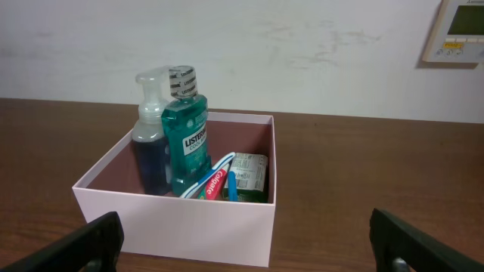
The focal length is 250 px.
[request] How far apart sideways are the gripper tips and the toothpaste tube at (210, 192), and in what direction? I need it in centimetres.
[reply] 4.1 centimetres left.
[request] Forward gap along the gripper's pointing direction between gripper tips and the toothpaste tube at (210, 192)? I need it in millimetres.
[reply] 199 millimetres.
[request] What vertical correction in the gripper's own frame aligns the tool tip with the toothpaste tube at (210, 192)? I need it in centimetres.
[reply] 13.8 centimetres down.
